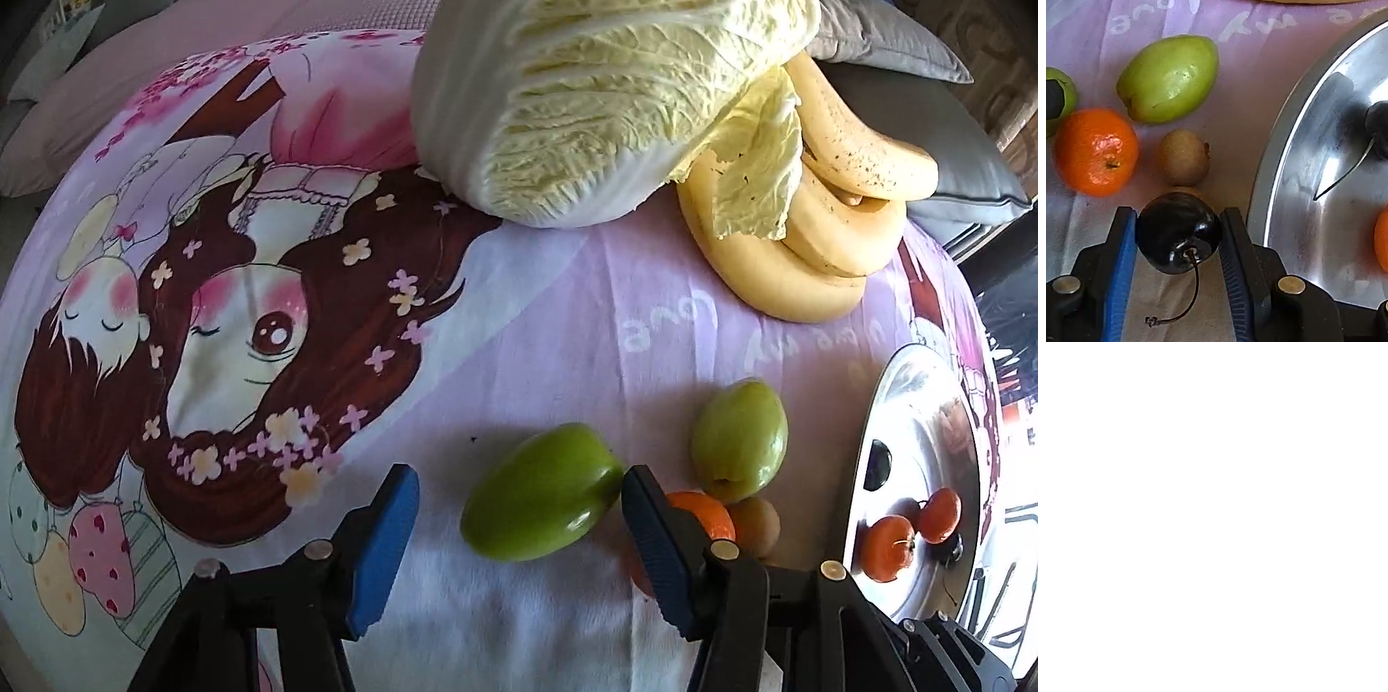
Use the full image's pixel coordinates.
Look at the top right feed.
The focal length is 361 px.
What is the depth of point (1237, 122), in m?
0.168
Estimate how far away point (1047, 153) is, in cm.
18.2
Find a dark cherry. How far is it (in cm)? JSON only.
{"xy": [1178, 232], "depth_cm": 10.7}
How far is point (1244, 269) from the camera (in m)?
0.082
